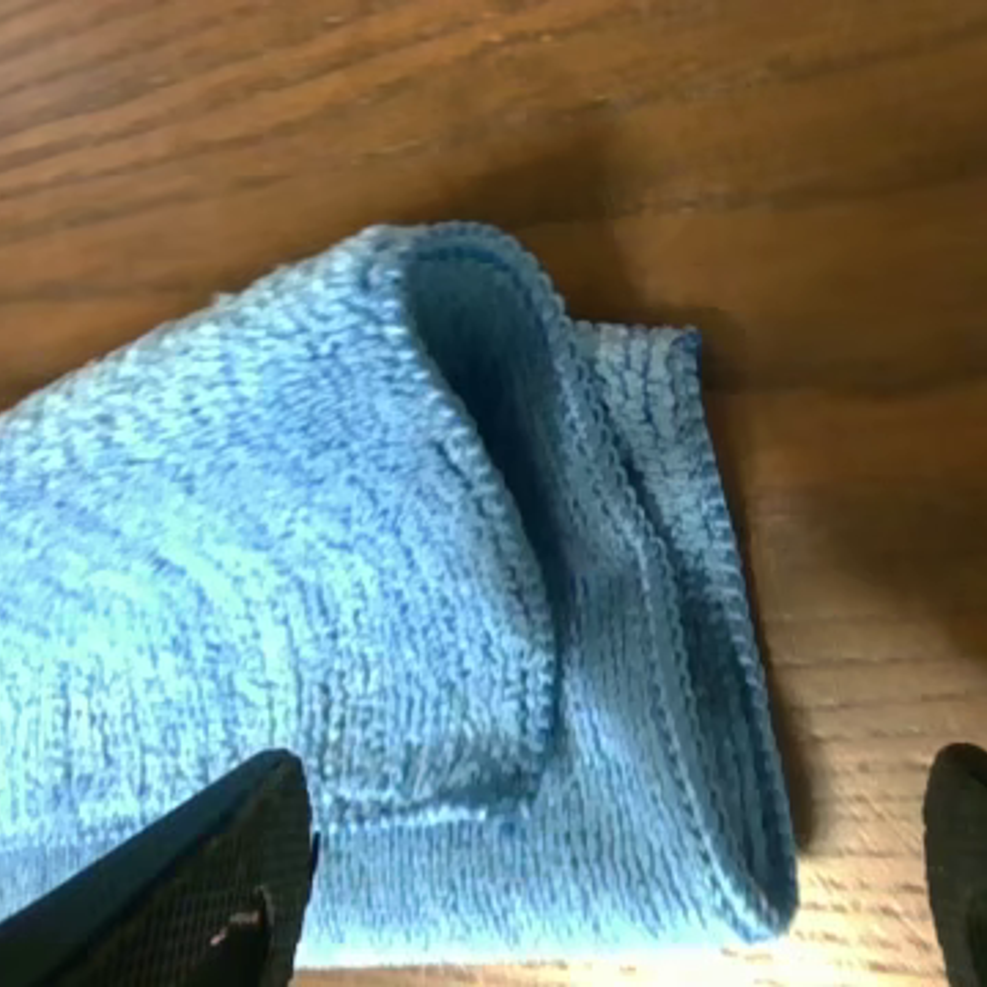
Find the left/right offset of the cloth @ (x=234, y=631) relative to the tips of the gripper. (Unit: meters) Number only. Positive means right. -0.06
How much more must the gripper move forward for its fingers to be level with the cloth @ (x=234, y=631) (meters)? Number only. 0.05
